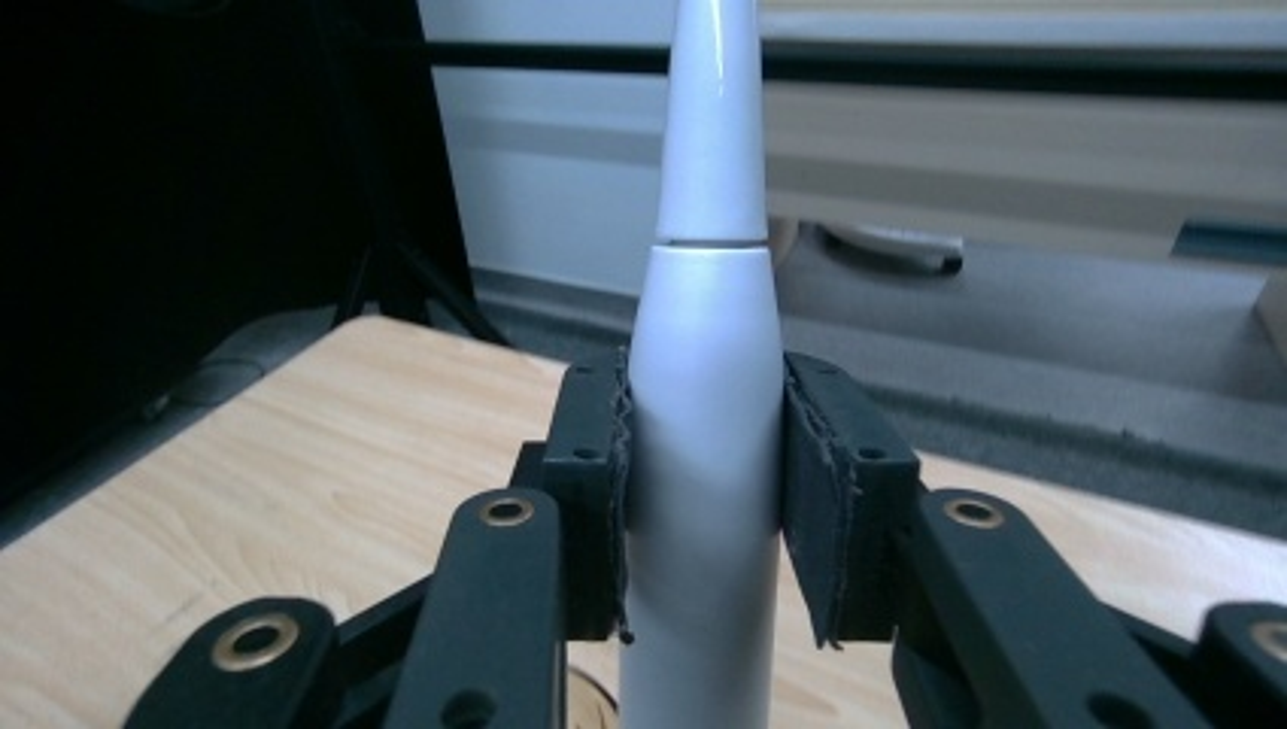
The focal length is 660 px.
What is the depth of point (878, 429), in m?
0.08
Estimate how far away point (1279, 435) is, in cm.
126.1
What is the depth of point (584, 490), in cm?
7.4
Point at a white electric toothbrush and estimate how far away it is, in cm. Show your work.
Position in the image: (705, 423)
Endpoints: (629, 362), (781, 367)
Apparent size = sqrt((781 - 629)**2 + (367 - 362)**2) = 152 px
True size ~ 2.1 cm
Distance = focal length * true size / apparent size = 660 * 2.1 / 152 = 9.1 cm
